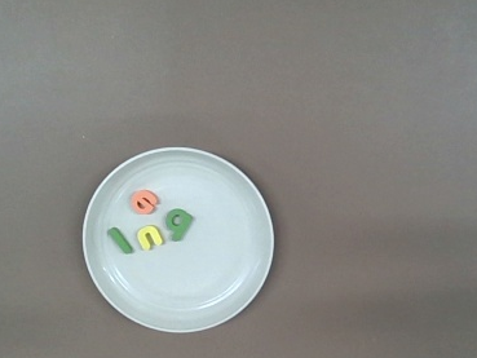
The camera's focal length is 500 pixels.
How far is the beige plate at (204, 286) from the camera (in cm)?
52.3
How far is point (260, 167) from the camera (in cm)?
53.0
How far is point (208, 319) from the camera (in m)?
0.552
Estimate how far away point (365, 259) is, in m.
0.555
